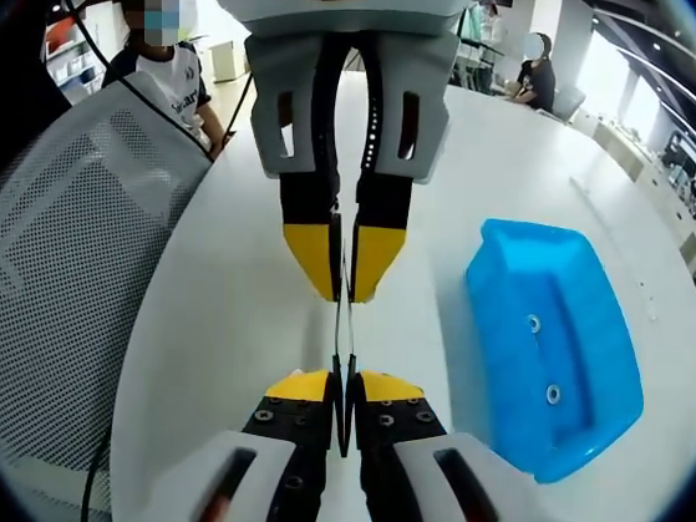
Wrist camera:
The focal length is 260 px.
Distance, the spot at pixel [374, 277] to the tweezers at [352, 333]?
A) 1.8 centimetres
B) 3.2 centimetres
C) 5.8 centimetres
C
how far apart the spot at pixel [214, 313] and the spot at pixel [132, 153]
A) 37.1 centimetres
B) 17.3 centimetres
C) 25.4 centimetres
B
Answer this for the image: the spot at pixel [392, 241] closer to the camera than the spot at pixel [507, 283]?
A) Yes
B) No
A
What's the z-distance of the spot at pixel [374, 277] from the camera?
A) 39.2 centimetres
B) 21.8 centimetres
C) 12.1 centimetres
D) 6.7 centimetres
C
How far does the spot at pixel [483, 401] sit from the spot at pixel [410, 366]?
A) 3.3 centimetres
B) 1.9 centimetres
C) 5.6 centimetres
C
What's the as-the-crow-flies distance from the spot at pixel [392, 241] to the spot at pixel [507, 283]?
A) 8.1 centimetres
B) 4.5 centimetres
A
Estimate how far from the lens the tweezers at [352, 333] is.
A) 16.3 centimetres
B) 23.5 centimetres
A
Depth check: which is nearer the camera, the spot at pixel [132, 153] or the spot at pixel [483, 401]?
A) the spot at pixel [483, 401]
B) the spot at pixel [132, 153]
A
